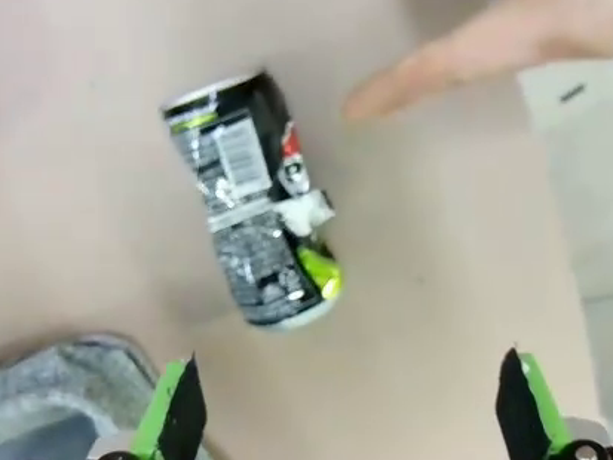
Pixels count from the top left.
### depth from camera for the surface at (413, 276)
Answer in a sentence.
The surface at (413, 276) lies at roughly 28.8 cm from the camera.

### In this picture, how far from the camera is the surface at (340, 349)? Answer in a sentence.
The camera is separated from the surface at (340, 349) by 28.8 cm.

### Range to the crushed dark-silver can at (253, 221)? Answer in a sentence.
The distance from the camera to the crushed dark-silver can at (253, 221) is 22.7 cm.

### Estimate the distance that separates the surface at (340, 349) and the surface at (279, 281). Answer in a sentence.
In the real scene, the surface at (340, 349) and the surface at (279, 281) are separated by 7.7 cm, point to point.

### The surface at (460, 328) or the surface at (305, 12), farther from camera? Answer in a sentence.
Of the surface at (460, 328) and the surface at (305, 12), the one sitting further away is the surface at (460, 328).

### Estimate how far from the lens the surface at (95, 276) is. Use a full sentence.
The distance between the camera and the surface at (95, 276) comes out to 25.7 cm.

